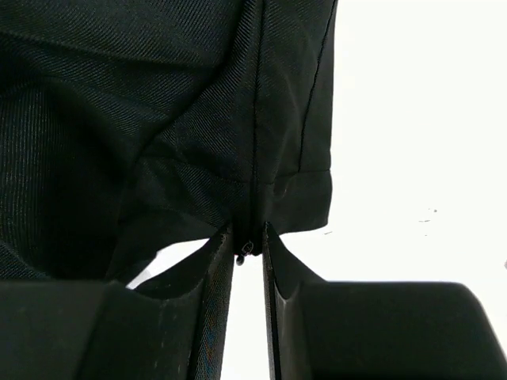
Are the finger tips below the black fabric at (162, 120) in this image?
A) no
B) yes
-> B)
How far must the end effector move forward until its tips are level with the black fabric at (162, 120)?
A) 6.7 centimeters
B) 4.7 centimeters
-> B)
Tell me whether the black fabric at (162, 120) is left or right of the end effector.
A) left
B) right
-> A)
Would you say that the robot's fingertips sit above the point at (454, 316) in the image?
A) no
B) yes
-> B)
